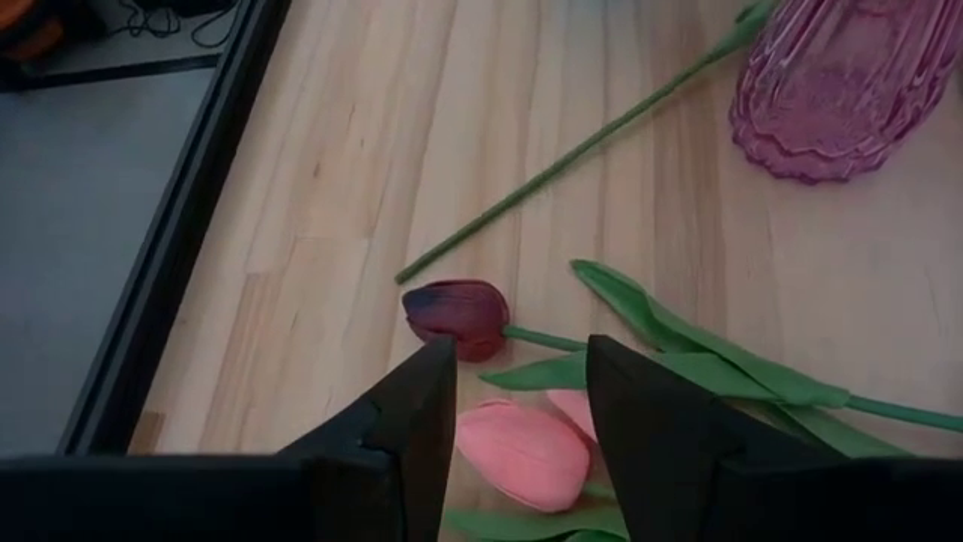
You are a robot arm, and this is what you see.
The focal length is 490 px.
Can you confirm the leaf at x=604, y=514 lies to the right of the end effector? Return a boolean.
True
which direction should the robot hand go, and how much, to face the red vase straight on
Right: 11.8 cm, up: 6.6 cm
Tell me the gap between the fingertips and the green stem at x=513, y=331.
9.5 cm
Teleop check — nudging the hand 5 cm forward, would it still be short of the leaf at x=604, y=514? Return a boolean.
False
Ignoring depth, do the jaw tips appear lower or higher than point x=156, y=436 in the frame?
Higher
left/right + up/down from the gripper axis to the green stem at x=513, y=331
Right: 0.2 cm, down: 3.6 cm
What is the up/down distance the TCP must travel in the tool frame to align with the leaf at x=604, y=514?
Down: 8.0 cm
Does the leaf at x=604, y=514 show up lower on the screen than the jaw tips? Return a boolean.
True
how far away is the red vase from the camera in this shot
17.1 cm
